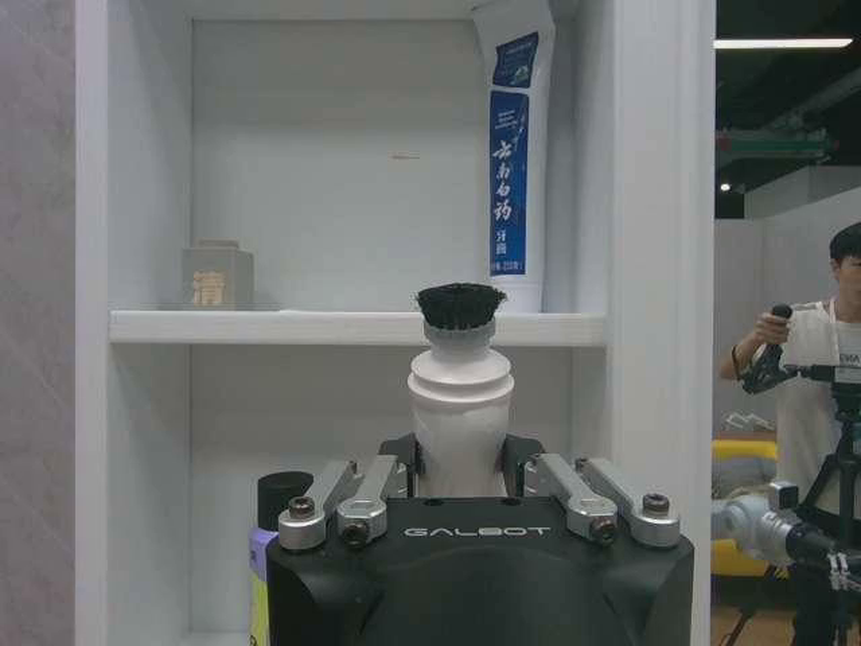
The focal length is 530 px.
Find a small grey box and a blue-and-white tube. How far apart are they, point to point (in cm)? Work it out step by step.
Small grey box: at (215, 276), depth ≈ 31.6 cm
Blue-and-white tube: at (515, 148), depth ≈ 32.9 cm
Gap in the image plane ≈ 19.8 cm
Depth gap = 32.9 - 31.6 = 1.3 cm
Total distance = √(gap in the image plane² + depth gap²) = √(19.8² + 1.3²) = 19.8 cm
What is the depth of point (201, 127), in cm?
36.6
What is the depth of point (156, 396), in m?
0.324
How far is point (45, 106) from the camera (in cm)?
37.3
